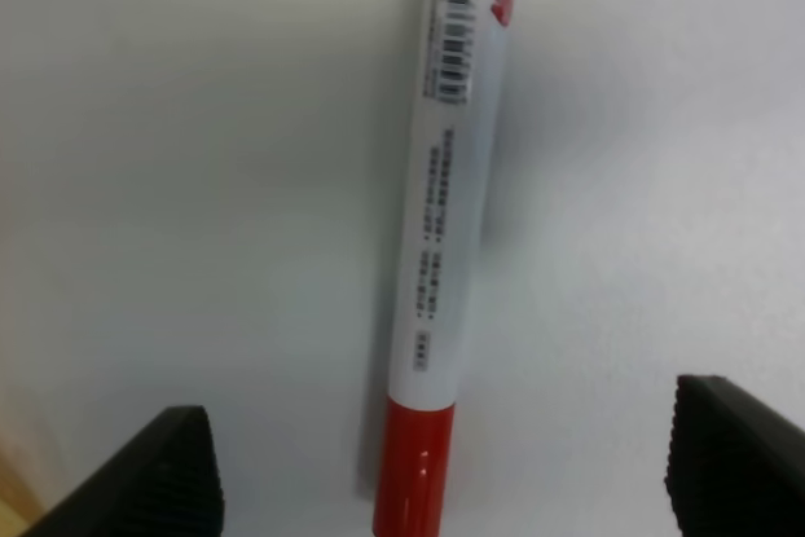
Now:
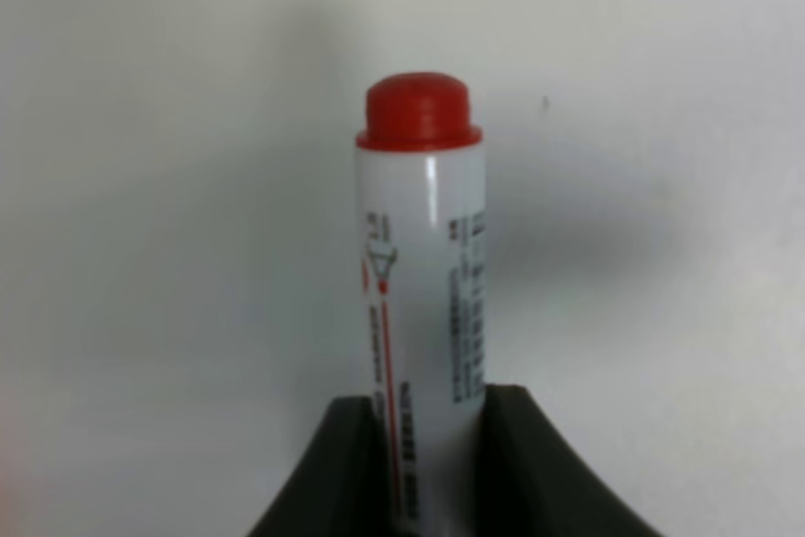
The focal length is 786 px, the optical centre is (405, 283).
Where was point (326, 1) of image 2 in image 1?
out of view
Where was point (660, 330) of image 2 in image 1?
[672, 57]
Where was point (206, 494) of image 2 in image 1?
[210, 214]
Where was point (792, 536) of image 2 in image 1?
[767, 271]
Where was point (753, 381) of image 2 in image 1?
[752, 114]
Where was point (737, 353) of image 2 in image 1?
[740, 85]
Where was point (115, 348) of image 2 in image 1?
[121, 50]
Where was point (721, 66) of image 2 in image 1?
out of view
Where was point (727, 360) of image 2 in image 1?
[731, 91]
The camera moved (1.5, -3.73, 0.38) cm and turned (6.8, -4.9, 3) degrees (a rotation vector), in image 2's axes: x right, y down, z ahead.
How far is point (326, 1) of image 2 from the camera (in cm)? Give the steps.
In image 1: out of view, so can't triangulate
Depth ≈ 13.8 cm
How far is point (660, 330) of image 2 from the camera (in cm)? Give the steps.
In image 1: (672, 57)
Lens distortion: small
With the camera's turn undone = (672, 57) rotated by (-6.8, 4.9, -3) degrees = (731, 134)
Disparity in y = 134 - 330 = -196 px
Pixels from centre = 134 - 283 = -149 px
Depth = (focal length · move down - pixels from centre · move ahead) / disparity = (786 · (-3.73) - (-149) · 0.38) / (-196) = (-2931.78 - (-56.62)) / (-196) = -2875.16 / (-196) = 14.7 cm
